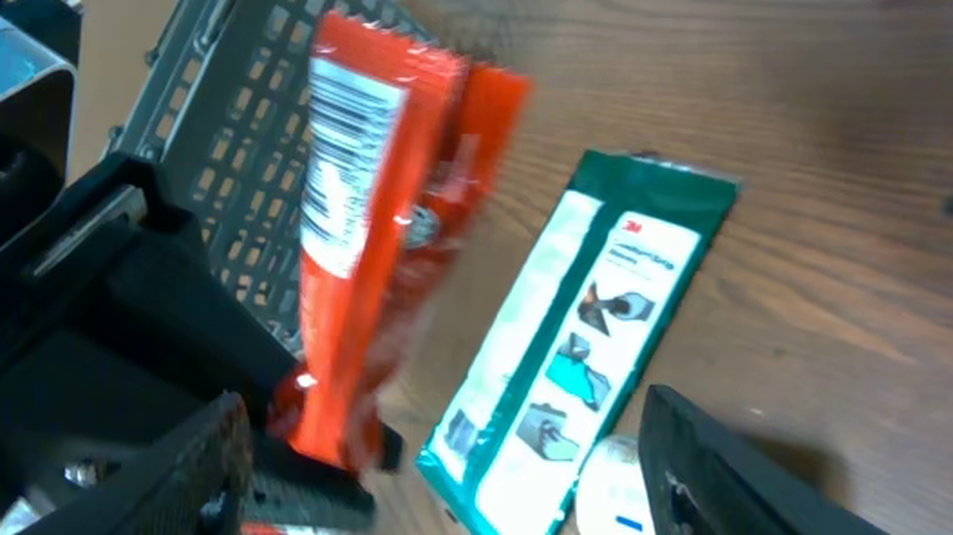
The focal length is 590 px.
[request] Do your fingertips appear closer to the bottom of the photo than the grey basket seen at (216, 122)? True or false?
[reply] True.
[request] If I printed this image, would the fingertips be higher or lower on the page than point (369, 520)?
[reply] The fingertips are higher in the image.
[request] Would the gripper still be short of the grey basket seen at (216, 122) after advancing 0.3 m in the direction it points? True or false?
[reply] true
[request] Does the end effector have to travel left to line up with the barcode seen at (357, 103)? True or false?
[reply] true
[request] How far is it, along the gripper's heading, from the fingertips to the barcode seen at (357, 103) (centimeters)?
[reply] Something like 2.1 cm.
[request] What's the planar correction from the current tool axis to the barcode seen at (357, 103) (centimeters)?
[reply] The in-plane displacement from the gripper axis to the barcode seen at (357, 103) amounts to 1.2 cm to the left and 5.0 cm up.
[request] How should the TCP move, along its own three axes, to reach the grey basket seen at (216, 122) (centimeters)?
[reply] Move 17.0 cm to the left, 4.4 cm down and 37.0 cm forward.
